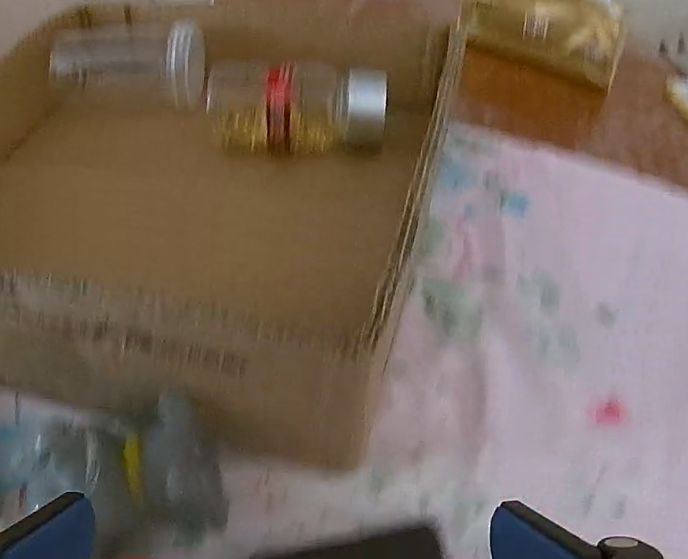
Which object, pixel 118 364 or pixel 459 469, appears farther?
pixel 459 469

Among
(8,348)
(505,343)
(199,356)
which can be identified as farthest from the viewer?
(505,343)

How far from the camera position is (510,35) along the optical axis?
45.6 cm

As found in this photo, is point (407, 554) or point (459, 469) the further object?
point (459, 469)

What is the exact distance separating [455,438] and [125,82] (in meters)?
0.280

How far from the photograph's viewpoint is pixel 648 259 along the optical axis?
12.25 inches

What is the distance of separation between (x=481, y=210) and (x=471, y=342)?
91mm

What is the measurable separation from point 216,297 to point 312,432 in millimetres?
89

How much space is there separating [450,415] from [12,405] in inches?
7.25

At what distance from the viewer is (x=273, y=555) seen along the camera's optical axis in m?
0.190

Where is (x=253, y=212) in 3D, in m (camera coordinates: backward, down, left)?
(-0.298, -0.033, 0.043)

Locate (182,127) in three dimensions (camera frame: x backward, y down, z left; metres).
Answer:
(-0.350, -0.092, 0.094)

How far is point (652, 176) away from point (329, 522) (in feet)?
1.024

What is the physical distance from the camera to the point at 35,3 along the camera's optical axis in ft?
1.837

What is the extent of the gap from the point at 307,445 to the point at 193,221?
0.455ft

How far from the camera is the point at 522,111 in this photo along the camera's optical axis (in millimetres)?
411

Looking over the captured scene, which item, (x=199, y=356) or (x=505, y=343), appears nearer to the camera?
(x=199, y=356)

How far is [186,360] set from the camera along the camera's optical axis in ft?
0.592

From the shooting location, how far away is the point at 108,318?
176 millimetres

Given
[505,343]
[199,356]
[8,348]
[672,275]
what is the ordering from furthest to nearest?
[672,275] → [505,343] → [8,348] → [199,356]

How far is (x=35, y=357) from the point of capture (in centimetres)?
20.6

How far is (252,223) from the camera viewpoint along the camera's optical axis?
293 millimetres

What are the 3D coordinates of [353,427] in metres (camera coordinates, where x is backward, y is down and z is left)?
(-0.189, 0.046, -0.003)
